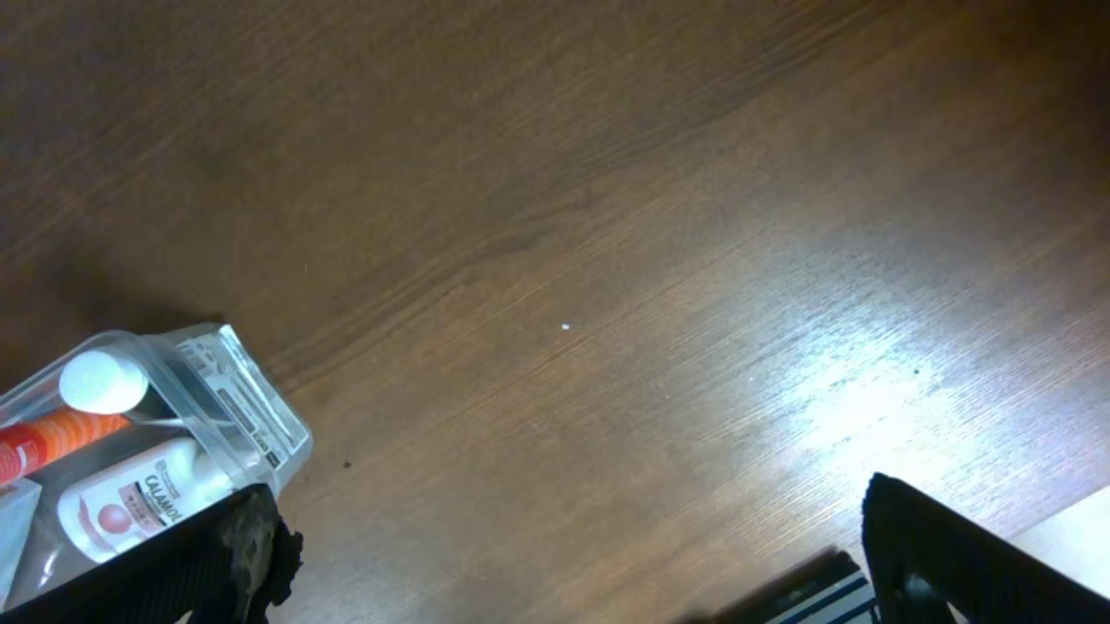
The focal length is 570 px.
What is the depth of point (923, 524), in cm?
7.8
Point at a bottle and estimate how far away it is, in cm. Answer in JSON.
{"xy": [40, 441], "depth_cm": 30.2}
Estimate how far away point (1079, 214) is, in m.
0.37
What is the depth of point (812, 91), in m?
0.36
